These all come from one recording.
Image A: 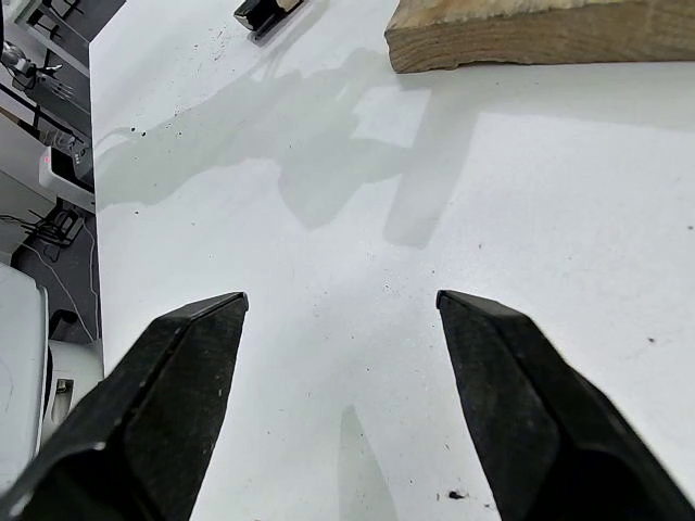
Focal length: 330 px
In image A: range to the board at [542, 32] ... 12.6cm
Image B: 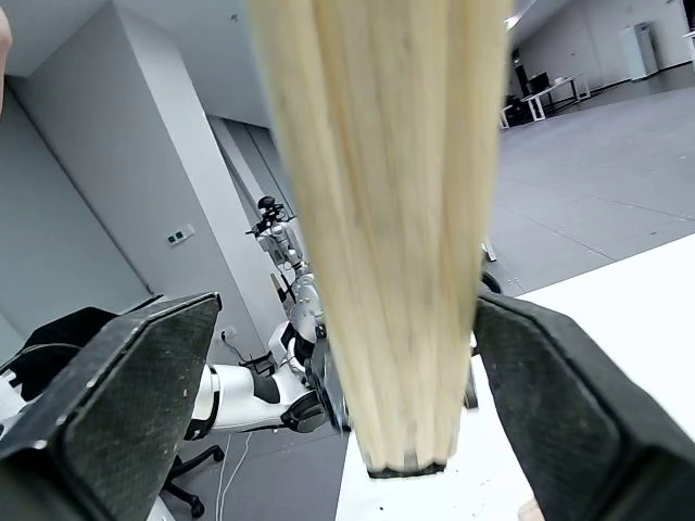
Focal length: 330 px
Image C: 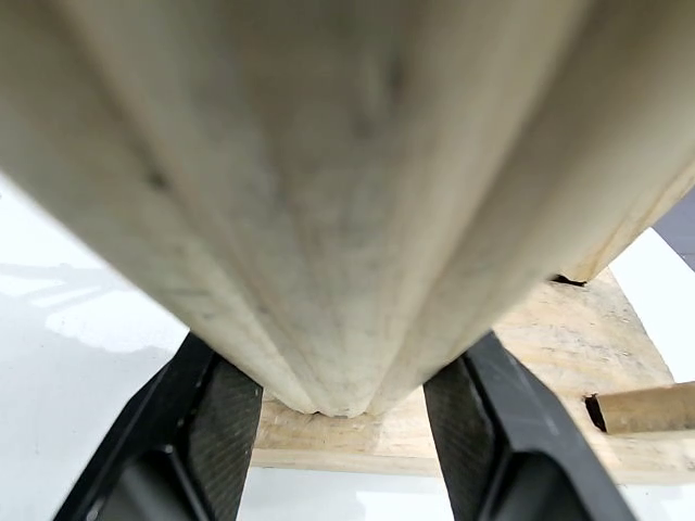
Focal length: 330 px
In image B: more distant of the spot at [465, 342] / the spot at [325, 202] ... the spot at [465, 342]
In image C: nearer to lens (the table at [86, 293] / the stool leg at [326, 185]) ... the stool leg
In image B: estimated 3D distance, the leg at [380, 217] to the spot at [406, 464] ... 9.2cm
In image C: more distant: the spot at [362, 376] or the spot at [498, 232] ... the spot at [362, 376]
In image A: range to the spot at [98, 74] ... 43.7cm
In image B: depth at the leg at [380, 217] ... 7.2cm
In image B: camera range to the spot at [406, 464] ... 11.8cm
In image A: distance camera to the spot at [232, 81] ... 25.8cm
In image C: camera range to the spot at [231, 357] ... 6.6cm
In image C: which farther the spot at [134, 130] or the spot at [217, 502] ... the spot at [217, 502]
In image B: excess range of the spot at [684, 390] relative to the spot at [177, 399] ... 27.1cm
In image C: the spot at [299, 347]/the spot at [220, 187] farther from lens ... the spot at [299, 347]
